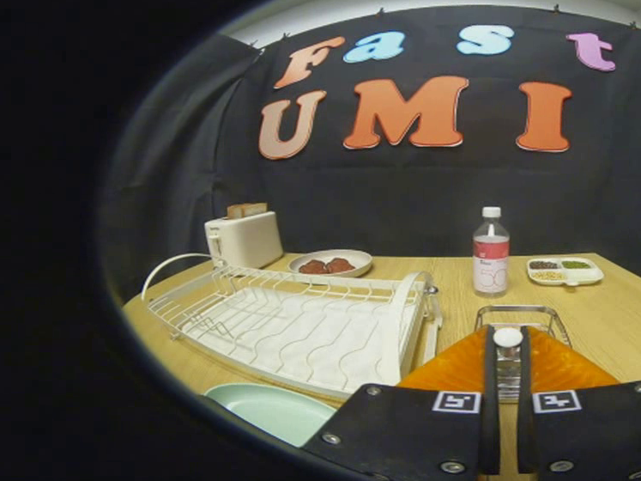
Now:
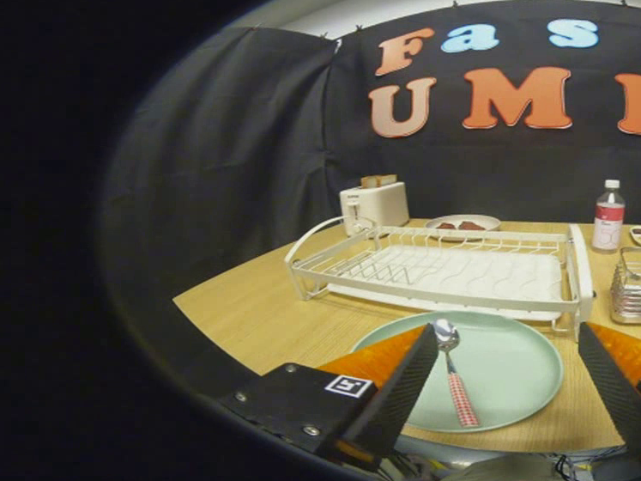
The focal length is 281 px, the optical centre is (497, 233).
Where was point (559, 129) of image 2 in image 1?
[448, 147]
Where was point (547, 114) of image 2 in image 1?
[436, 130]
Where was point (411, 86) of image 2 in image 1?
[301, 100]
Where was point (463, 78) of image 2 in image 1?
[353, 91]
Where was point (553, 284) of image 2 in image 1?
[397, 347]
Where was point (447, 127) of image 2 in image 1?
[329, 147]
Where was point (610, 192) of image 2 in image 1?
[490, 223]
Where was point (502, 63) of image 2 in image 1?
[398, 73]
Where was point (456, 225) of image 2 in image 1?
[325, 262]
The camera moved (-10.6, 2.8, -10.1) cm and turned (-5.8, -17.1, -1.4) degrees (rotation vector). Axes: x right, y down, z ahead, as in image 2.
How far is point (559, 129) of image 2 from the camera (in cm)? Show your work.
Same point in image 1: (448, 147)
Lens distortion: too large to triangulate
Depth by eye ≈ 81.1 cm
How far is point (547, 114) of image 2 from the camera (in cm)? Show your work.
Same point in image 1: (436, 130)
Lens distortion: too large to triangulate
Depth by eye ≈ 80.2 cm
